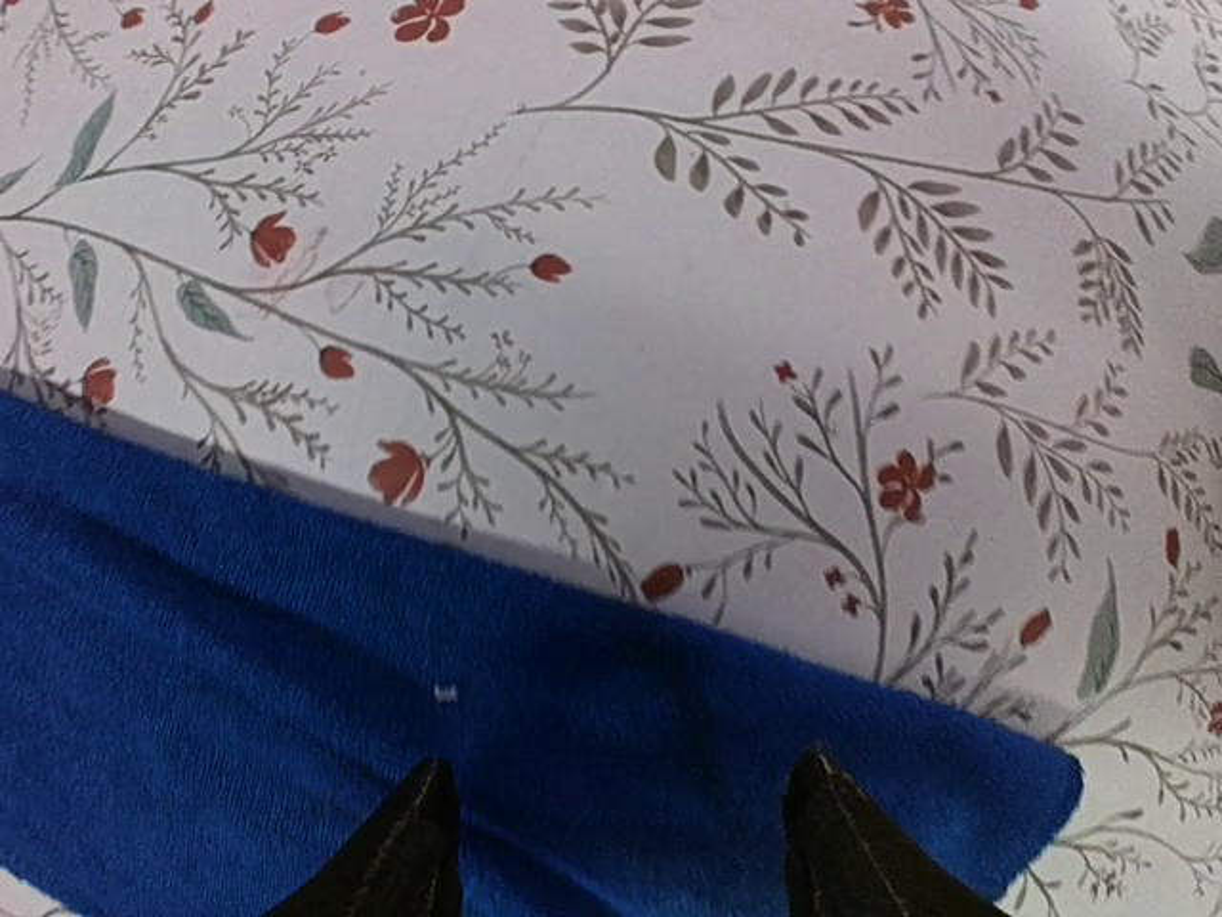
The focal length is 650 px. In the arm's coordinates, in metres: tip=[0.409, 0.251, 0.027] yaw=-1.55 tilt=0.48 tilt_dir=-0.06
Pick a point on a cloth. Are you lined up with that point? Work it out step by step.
Cloth: pixel (235, 660)
Where the gripper would land: (618, 741)
Offset right in the image: about -0.075 m
Offset up in the image: about 0.015 m
Image right, in the arm's axes = (cos(yaw), sin(yaw)) = (cos(-1.55), sin(-1.55)) = (0.021, -1.000)
Image up, in the arm's axes = (-sin(yaw), cos(yaw)) = (1.000, 0.021)
Move = offset right * image right + offset up * image up = -0.075 * (0.021, -1.000) + 0.015 * (1.000, 0.021) = (0.013, 0.075) m
Goal = tip + move = (0.409, 0.251) + (0.013, 0.075) = (0.422, 0.326) m
Length of the move = sqrt(0.013^2 + 0.075^2) = 0.076 m
Lined up (within 0.02 m)? 0.076 >= 0.02, so no
